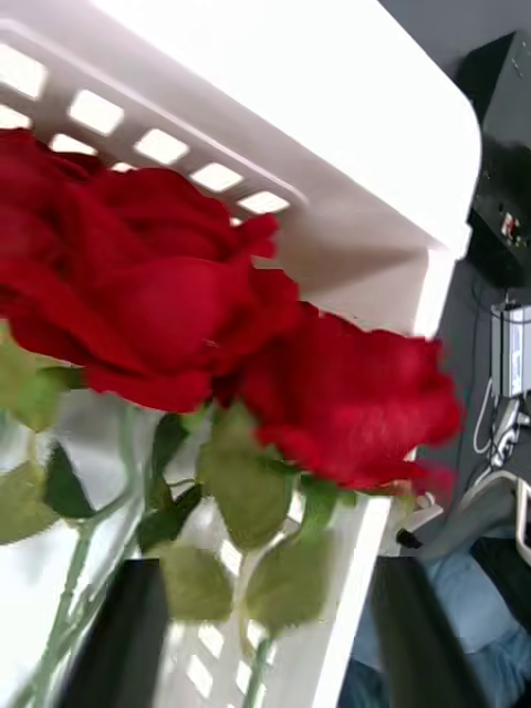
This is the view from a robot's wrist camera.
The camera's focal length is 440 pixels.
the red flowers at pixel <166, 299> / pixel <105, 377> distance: 28 mm
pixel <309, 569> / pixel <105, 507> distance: 121 mm
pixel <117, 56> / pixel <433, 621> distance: 157 mm
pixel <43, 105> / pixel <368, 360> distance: 140 mm
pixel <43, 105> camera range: 146 mm
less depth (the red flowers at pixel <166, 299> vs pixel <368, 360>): the red flowers at pixel <166, 299>
